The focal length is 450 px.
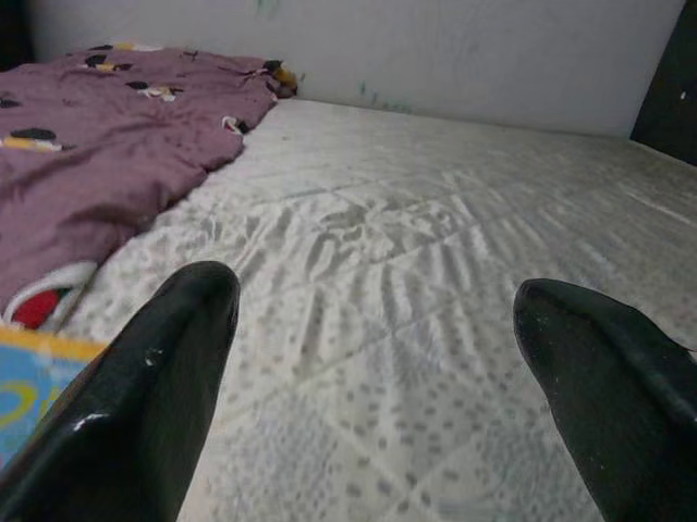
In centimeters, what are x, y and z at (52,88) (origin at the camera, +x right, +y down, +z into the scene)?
(-60.4, -35.0, 88.5)

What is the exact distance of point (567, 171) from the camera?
0.928 m

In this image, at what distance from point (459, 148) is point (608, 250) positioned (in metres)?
0.492

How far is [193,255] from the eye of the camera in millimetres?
434

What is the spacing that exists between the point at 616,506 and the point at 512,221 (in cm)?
58.6

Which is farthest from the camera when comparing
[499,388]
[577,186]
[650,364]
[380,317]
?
[577,186]

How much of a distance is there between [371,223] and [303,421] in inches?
12.74

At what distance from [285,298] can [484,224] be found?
1.063 ft

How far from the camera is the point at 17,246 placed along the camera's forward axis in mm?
357

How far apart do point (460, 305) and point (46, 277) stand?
339 mm

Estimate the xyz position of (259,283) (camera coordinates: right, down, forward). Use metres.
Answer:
(-0.084, 0.019, 0.399)

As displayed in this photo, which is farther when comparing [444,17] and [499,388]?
[444,17]

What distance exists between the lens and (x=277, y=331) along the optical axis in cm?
34.0

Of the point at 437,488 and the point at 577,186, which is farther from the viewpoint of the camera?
the point at 577,186

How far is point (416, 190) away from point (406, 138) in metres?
0.354

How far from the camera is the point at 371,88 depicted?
4.271 feet

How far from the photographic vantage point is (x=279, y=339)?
1.091ft

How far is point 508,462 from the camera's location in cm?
25.6

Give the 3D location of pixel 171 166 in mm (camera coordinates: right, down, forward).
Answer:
(-245, -129, 597)

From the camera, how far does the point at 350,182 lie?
0.683 metres

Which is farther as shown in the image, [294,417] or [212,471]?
[294,417]

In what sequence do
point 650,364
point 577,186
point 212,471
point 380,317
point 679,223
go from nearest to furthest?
point 650,364, point 212,471, point 380,317, point 679,223, point 577,186

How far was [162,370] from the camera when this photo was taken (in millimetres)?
62
